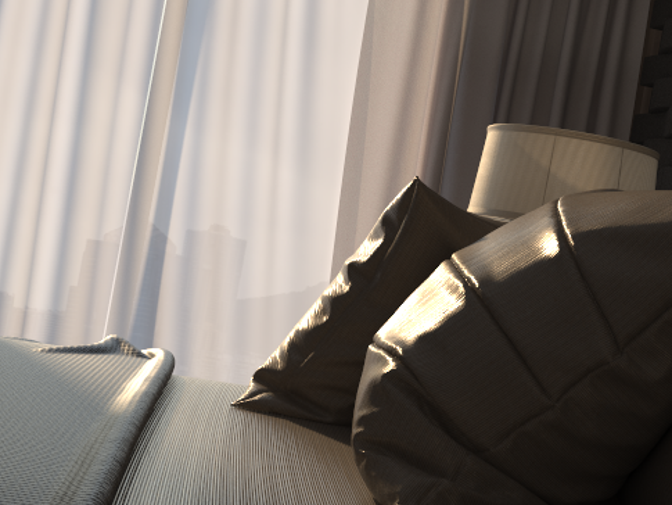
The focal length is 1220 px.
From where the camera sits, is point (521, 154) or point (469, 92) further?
point (469, 92)

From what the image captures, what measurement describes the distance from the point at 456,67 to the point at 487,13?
0.80ft

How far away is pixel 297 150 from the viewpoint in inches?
159

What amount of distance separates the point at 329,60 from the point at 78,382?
8.12 feet

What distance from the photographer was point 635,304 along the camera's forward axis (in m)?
1.26

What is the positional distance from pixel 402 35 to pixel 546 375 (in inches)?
114

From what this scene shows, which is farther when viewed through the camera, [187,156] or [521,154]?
[187,156]

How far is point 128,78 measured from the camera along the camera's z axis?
3.91 metres

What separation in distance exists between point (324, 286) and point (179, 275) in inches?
18.7

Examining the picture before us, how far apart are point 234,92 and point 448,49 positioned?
0.72m

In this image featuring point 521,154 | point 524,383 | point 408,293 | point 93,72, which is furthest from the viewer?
point 93,72

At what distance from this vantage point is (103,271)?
12.9 feet

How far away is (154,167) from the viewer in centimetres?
385

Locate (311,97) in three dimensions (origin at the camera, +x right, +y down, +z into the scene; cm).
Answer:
(-8, -51, 400)

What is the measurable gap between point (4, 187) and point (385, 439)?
275 cm

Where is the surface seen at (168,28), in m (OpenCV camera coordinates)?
(-0.52, -0.70, 3.84)

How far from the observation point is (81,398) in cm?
154

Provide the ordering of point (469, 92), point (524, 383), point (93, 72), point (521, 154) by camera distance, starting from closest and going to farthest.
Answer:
point (524, 383)
point (521, 154)
point (93, 72)
point (469, 92)

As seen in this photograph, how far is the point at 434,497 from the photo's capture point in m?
1.24

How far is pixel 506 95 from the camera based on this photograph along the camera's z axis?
4.08 metres

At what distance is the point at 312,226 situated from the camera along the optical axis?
4.03m

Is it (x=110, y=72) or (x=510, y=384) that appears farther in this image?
(x=110, y=72)

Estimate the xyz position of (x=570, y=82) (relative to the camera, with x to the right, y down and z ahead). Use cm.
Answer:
(81, -58, 414)
